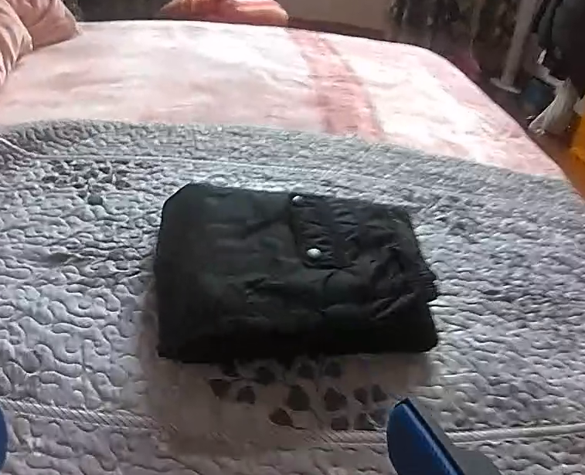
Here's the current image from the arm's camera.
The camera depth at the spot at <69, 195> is 67.8 centimetres.
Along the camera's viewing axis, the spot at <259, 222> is 59.0 centimetres out.
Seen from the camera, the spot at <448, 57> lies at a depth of 336.4 centimetres.
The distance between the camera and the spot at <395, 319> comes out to 51.6 centimetres.
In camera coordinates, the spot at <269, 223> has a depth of 59.1 centimetres.
